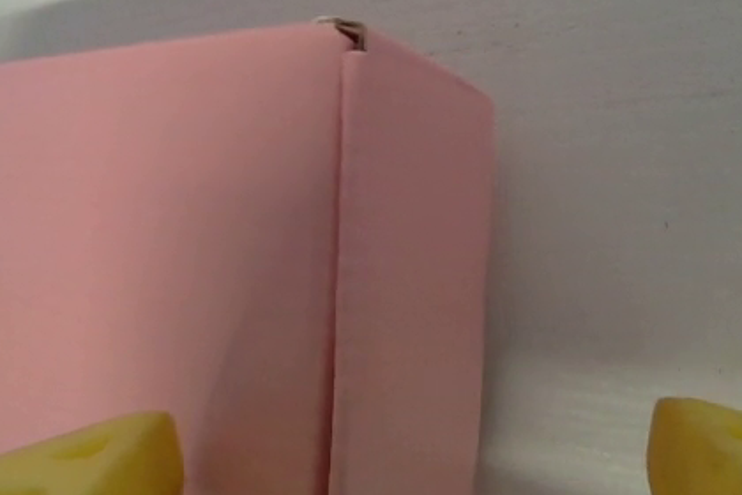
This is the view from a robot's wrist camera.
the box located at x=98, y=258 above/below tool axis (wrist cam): 1.1 centimetres up
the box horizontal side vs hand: left
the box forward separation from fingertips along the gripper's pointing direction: 2.5 centimetres
